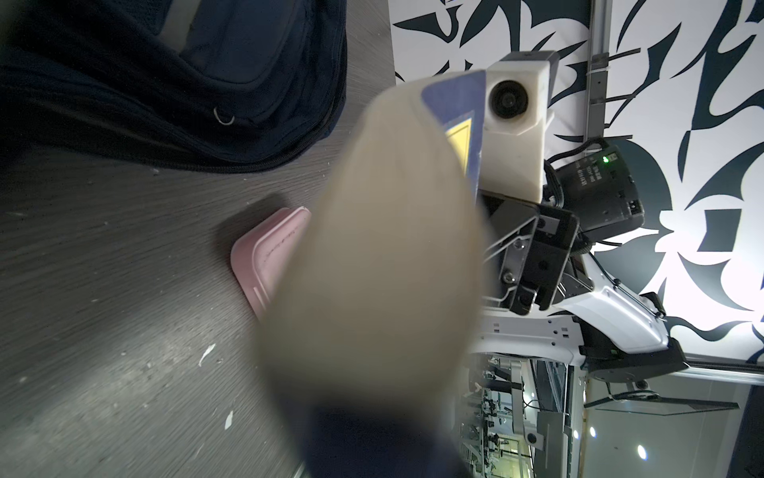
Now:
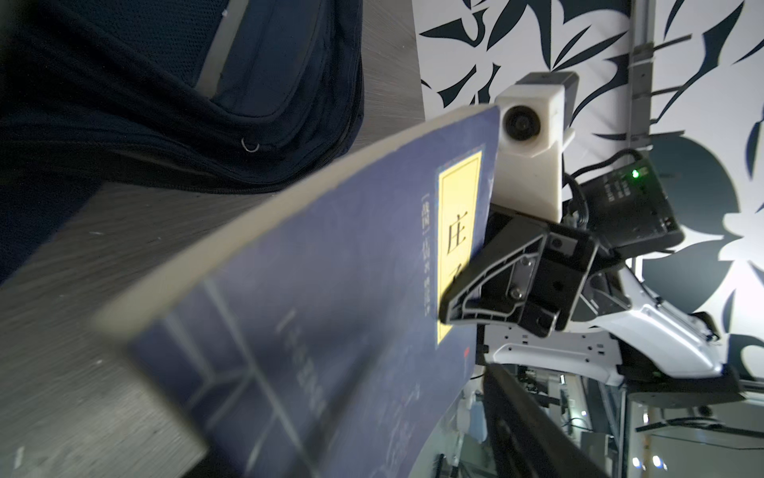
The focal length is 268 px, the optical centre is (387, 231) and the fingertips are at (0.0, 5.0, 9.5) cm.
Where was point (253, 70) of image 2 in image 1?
[229, 27]
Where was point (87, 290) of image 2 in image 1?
[4, 287]
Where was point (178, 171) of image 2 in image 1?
[136, 140]
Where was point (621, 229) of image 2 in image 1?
[591, 213]
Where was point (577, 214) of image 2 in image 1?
[553, 199]
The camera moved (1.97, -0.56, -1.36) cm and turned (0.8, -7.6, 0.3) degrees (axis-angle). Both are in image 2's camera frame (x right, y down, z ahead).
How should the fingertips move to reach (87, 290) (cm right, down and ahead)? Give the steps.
In image 1: (4, 287)
Lens distortion: small
With the camera's turn undone = (4, 287) rotated by (-0.8, 7.6, -0.3) degrees = (95, 284)
Shift in x = 95 - 87 = 8 px, too small to triangulate
Depth by eye ≈ 15.0 cm
Right of the camera ≈ -16.9 cm
Down from the camera ≈ 3.1 cm
Offset = (right, down, depth) - fingertips = (-16.9, 3.1, 15.0) - (0.0, 5.0, 9.5) = (-16.9, -1.9, 5.5) cm
Is that point where the fingertips would close? no
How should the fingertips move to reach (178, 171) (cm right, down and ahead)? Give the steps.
In image 1: (136, 140)
Lens distortion: small
With the camera's turn undone = (136, 140) rotated by (-0.8, 7.6, -0.3) degrees = (196, 154)
Shift in x = 196 - 178 = 18 px
Pixels from centre = 196 - 387 = -191 px
Depth = (focal length * move right - pixels from centre * move ahead) / shift = (268 * 1.97 - (-191) * (-1.36)) / 18 = (527.96 - 259.76) / 18 = 268.2 / 18 = 14.9 cm
Right of the camera ≈ -11.7 cm
Down from the camera ≈ -3.1 cm
Offset = (right, down, depth) - fingertips = (-11.7, -3.1, 14.9) - (0.0, 5.0, 9.5) = (-11.7, -8.1, 5.4) cm
Is that point where the fingertips would close? no
